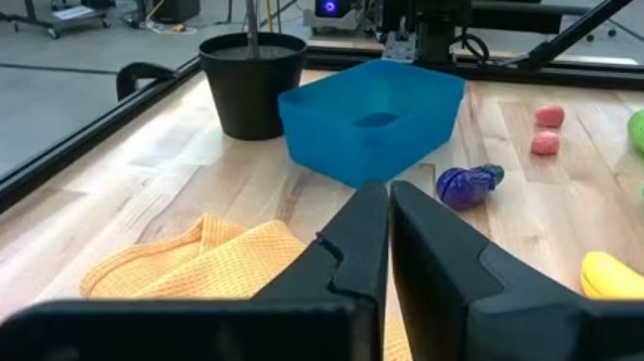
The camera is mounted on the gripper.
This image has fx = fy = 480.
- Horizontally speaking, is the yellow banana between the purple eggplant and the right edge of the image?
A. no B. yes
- B. yes
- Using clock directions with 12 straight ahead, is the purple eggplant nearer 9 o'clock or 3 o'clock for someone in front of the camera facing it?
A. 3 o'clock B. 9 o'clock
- B. 9 o'clock
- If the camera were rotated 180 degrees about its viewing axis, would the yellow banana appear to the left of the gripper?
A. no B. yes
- B. yes
